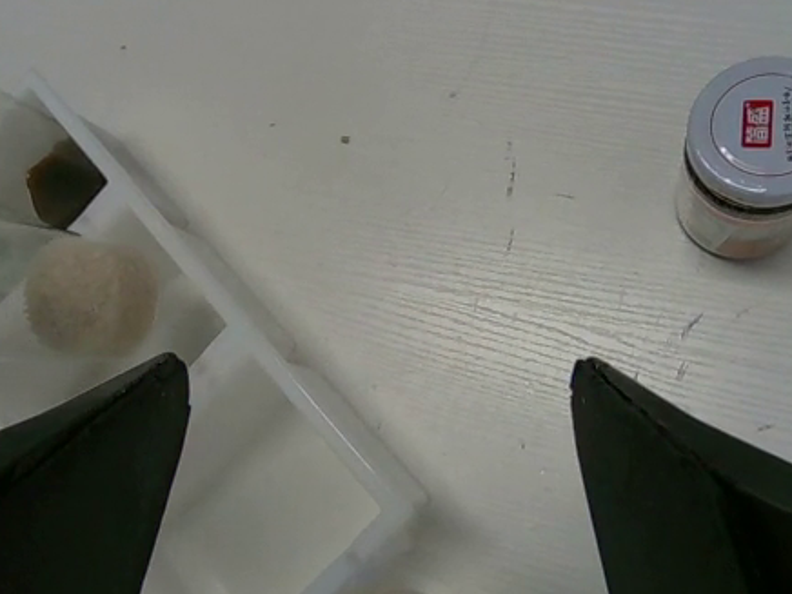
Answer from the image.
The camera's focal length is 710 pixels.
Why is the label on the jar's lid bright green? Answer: The label on the lid is actually red, with pale characters on it.
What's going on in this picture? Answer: A dark two-fingered gripper is open above a scuffed pale surface, with a white compartmented tray holding a few items on the left and a small lidded jar on the right.
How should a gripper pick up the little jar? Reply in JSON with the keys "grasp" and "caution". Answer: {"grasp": "Close the fingers around opposite sides of the jar from above and lift it straight up", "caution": "Use gentle force and keep it upright, since the body looks like clear glass or plastic"}
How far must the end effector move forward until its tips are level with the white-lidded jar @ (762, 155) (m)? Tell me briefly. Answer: Something like 0.140 metres.
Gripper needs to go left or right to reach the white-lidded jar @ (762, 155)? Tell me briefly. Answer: Right, that's it.
